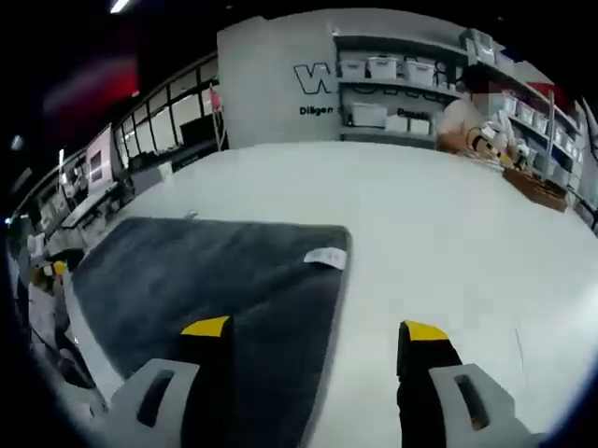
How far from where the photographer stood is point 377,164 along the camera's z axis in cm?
57.8

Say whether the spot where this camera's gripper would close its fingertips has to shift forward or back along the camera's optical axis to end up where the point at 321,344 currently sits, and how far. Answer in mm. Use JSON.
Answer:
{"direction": "forward", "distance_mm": 31}

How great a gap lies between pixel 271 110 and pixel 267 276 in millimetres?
3243

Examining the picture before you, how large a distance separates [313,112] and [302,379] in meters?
3.197

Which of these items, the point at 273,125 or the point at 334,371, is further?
the point at 273,125

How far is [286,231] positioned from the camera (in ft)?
1.011

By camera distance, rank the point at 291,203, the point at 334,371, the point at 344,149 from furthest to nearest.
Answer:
the point at 344,149 > the point at 291,203 > the point at 334,371

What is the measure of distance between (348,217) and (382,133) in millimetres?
2232

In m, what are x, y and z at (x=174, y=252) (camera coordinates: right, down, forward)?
(-0.236, 0.039, 0.289)

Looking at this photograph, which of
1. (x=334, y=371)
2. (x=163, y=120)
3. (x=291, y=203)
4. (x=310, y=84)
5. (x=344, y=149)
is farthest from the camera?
(x=163, y=120)

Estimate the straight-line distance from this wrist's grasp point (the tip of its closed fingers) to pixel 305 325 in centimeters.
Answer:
6.4

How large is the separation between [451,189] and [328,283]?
436 millimetres

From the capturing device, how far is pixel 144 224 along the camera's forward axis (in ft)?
1.303

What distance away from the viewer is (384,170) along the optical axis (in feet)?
1.741

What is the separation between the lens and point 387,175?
49.8cm

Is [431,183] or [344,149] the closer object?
[431,183]

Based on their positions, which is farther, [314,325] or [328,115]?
[328,115]

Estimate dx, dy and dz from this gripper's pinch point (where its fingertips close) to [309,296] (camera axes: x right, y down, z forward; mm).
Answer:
(-9, 16, 79)

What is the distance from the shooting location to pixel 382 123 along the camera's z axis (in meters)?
2.120

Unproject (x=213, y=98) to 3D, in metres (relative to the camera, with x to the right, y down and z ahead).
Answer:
(-1.573, -2.208, 2.467)

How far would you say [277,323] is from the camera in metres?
0.181

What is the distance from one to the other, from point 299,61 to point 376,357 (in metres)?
3.404

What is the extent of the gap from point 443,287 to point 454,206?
24.5 cm

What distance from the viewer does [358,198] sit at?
39.0cm

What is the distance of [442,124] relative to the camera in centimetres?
96.0

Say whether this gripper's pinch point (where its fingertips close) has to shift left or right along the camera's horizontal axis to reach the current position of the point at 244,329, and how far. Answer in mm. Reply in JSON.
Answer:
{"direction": "left", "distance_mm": 76}

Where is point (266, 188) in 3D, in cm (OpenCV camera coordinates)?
(-10.3, -10.7, 48.0)
